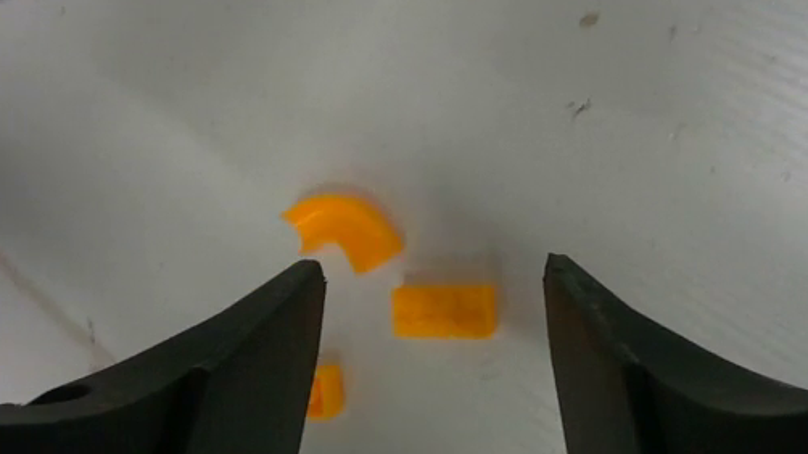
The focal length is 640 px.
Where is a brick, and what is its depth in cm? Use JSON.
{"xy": [445, 309], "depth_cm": 20.3}
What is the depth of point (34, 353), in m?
0.27
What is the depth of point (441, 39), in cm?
20.8
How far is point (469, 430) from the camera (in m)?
0.20
